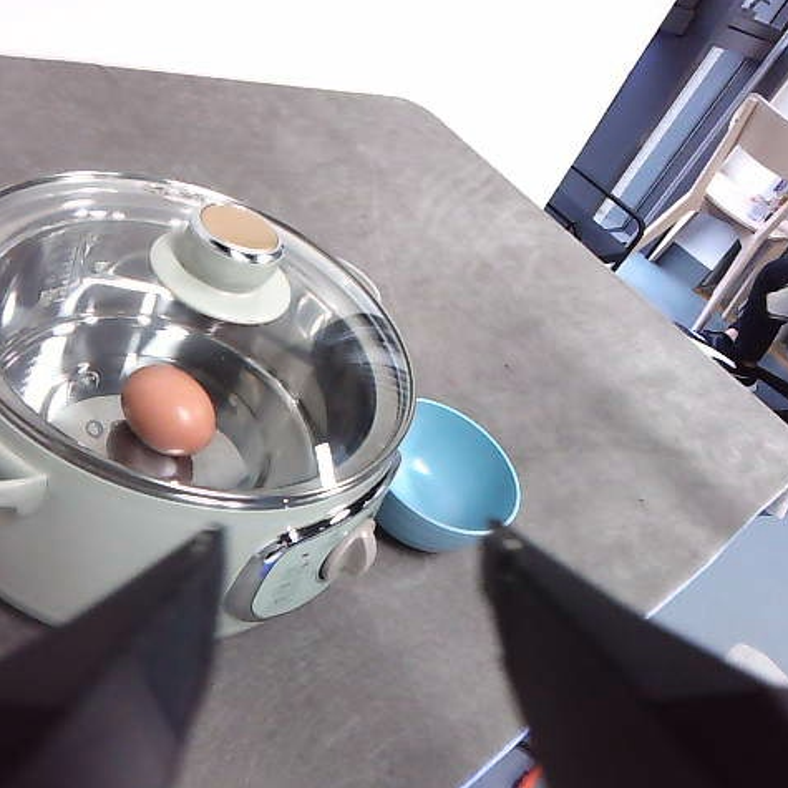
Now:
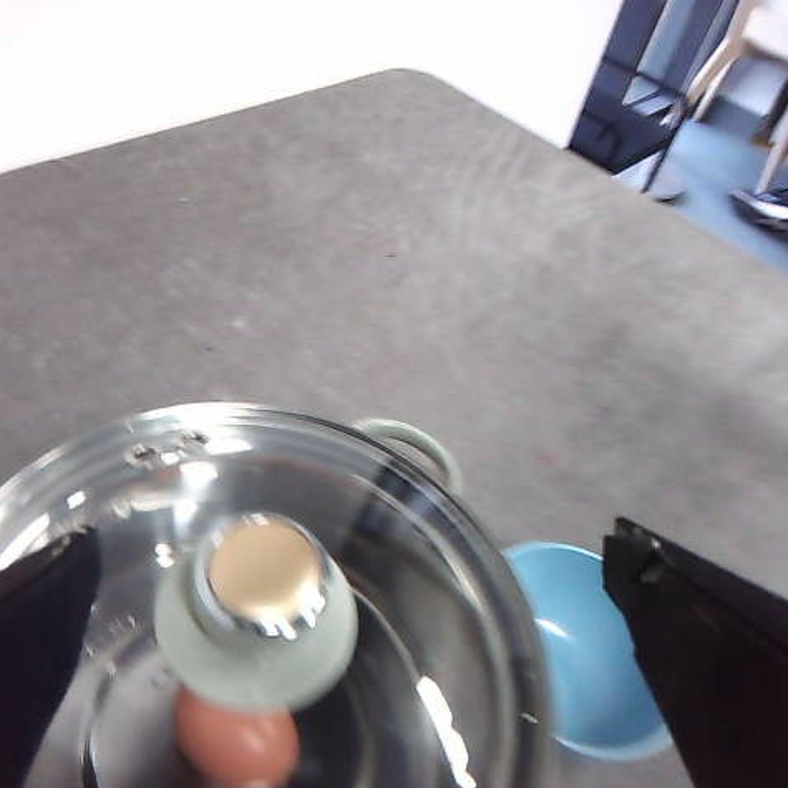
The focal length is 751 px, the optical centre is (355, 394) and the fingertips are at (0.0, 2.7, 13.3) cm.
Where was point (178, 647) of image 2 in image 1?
[165, 272]
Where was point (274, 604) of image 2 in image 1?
[239, 246]
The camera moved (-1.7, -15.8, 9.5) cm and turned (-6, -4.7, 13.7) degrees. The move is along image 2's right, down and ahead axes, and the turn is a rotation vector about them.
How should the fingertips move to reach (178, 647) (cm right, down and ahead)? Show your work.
Same point in image 1: (165, 272)
Lens distortion: small
Without the rotation = (165, 272) rotated by (6, 4.7, -13.7) degrees = (193, 235)
Parallax in y = 235 - 647 = -412 px
Pixels from centre = 235 - 394 = -159 px
Depth = (focal length · move down - pixels from centre · move ahead) / parallax = (751 · (-15.8) - (-159) · 9.5) / (-412) = (-11865.8 - (-1510.5)) / (-412) = -10355.3 / (-412) = 25.1 cm
Right of the camera = (x - centre x) · depth / focal length = (178 - 355) · 25.1 / 751 = -5.9 cm
Down from the camera = (y - centre y) · depth / focal length = (647 - 394) · 25.1 / 751 = 8.5 cm
Offset = (right, down, depth) - fingertips = (-5.9, 8.5, 25.1) - (0.0, 2.7, 13.3) = (-5.9, 5.8, 11.8) cm
If I closed now, would that point be between the fingertips? no
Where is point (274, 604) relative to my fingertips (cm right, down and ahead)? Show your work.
Same point in image 1: (239, 246)
Lens distortion: small
Without the rotation = (239, 246) rotated by (6, 4.7, -13.7) degrees = (257, 190)
Parallax in y = 190 - 604 = -414 px
Pixels from centre = 190 - 394 = -204 px
Depth = (focal length · move down - pixels from centre · move ahead) / parallax = (751 · (-15.8) - (-204) · 9.5) / (-414) = (-11865.8 - (-1938)) / (-414) = -9927.8 / (-414) = 24.0 cm
Right of the camera = (x - centre x) · depth / focal length = (274 - 355) · 24.0 / 751 = -2.6 cm
Down from the camera = (y - centre y) · depth / focal length = (604 - 394) · 24.0 / 751 = 6.7 cm
Offset = (right, down, depth) - fingertips = (-2.6, 6.7, 24.0) - (0.0, 2.7, 13.3) = (-2.6, 4.0, 10.7) cm
If I closed now, would that point be between the fingertips? no
